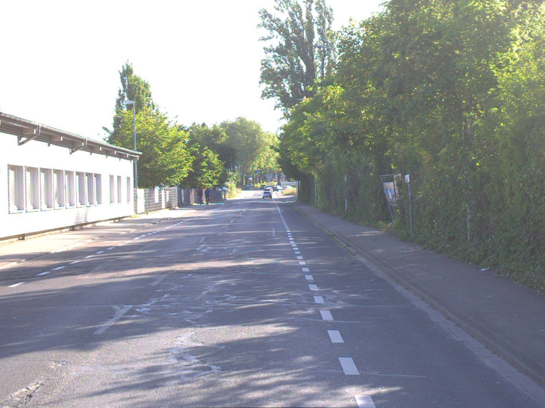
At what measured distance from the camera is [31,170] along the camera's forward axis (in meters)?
37.7

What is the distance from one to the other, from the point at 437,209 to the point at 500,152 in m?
7.89

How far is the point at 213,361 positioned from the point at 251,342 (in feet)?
3.89

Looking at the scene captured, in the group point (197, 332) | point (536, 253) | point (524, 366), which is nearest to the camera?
point (524, 366)

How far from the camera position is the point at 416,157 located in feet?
116

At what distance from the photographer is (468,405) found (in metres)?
8.27

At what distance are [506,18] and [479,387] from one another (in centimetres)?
1347

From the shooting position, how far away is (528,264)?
18.5 m

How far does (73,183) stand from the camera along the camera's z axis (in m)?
45.3

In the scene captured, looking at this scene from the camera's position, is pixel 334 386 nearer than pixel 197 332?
Yes

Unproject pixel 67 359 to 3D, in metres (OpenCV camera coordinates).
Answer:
(-1.78, 1.34, 10.15)

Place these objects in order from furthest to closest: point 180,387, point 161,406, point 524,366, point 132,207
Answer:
point 132,207, point 524,366, point 180,387, point 161,406

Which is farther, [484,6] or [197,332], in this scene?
[484,6]

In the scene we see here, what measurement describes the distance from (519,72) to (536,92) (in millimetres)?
541

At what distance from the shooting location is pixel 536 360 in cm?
1017

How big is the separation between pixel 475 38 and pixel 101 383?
14.5 metres

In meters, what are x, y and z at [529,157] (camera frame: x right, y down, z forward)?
(3.97, -0.71, 18.00)

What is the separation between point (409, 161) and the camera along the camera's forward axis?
36.2m

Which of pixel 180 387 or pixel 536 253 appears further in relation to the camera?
pixel 536 253

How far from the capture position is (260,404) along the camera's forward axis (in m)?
8.14

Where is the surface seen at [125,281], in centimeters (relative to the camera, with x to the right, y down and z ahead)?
(-237, 124, 1880)

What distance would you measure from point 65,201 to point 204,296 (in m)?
27.9

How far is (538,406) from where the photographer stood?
8.32 meters
